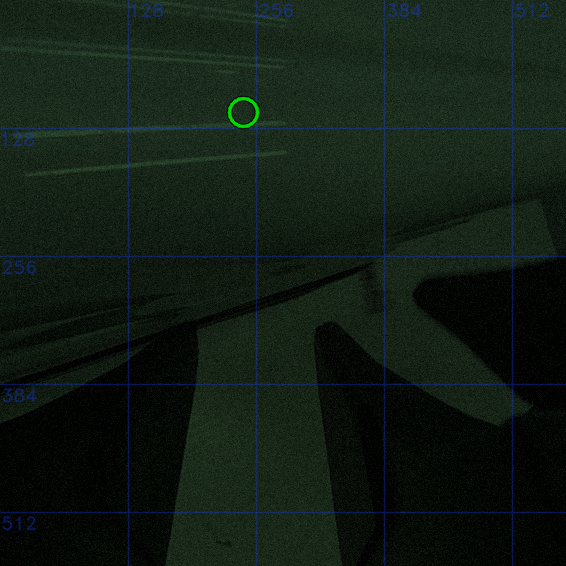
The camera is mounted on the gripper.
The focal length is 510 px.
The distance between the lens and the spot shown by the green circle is 2.9 inches.
